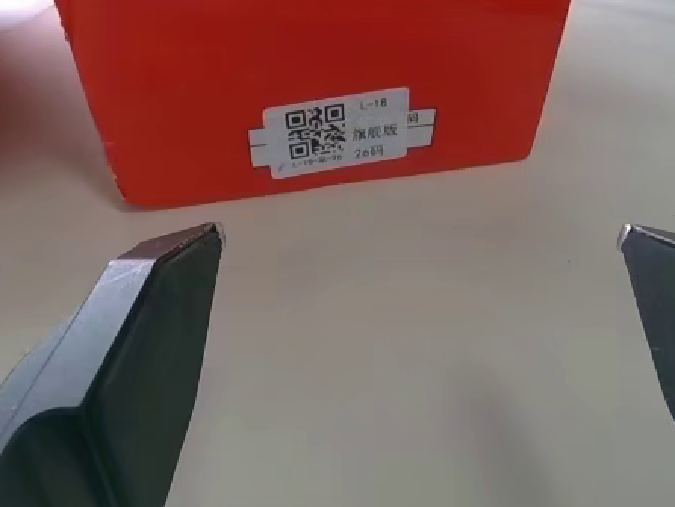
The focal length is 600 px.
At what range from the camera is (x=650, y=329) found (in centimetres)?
9.2

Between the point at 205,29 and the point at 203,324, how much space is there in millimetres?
83

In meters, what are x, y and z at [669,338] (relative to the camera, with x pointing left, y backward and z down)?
(-0.049, -0.086, 0.013)

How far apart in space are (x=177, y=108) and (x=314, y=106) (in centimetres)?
3.7

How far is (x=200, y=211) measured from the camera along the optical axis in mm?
185

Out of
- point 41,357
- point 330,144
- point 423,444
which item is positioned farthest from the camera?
point 330,144

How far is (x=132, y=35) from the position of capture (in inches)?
5.59

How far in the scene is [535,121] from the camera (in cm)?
19.0

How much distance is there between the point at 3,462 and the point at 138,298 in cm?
2.1

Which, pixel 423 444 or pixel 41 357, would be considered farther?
pixel 423 444

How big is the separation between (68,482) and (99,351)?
0.044 feet

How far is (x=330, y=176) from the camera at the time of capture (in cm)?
18.9

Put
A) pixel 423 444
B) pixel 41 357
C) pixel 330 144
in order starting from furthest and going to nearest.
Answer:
pixel 330 144 → pixel 423 444 → pixel 41 357

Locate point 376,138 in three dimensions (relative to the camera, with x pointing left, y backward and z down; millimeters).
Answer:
(-12, -181, -35)

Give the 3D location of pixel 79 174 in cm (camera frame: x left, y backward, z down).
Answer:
(8.3, -19.7, -2.6)

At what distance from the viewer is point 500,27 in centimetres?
16.3

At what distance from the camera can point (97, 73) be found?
147 mm

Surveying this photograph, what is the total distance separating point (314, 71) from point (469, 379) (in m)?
0.090

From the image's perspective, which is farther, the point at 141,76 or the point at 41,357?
the point at 141,76

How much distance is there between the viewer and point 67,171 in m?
0.198

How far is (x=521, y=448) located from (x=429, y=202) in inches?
3.29

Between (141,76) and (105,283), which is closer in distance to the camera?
(105,283)

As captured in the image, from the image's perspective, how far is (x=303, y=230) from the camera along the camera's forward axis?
0.180 m
